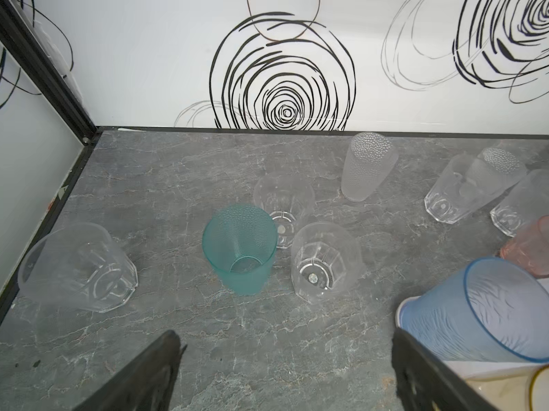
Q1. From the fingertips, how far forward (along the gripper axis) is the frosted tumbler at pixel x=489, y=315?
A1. about 11.6 centimetres

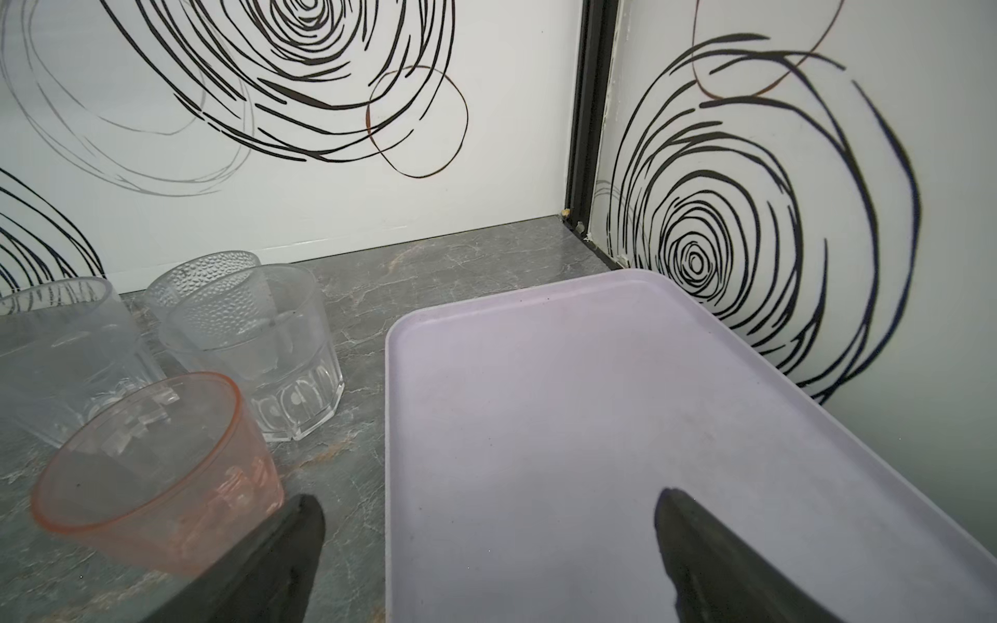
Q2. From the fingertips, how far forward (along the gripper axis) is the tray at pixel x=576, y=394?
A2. about 14.1 centimetres

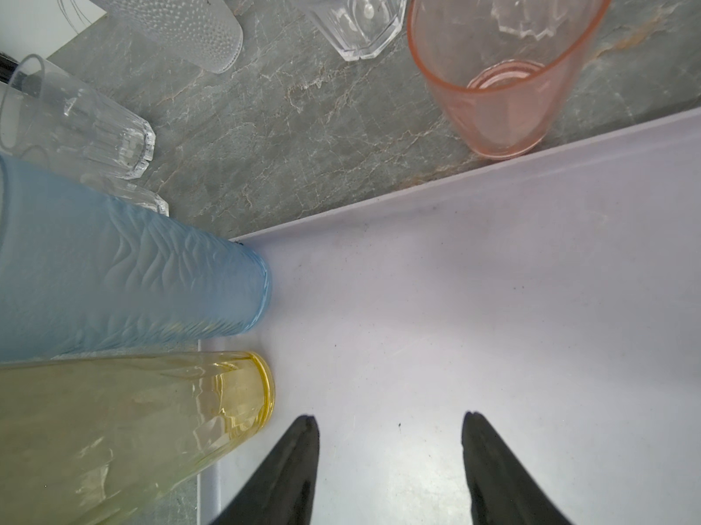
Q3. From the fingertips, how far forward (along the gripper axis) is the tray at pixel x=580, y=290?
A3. about 6.7 centimetres

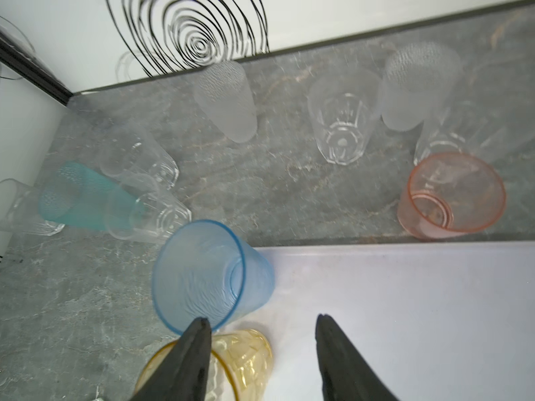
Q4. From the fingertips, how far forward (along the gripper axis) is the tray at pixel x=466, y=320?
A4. about 8.9 centimetres

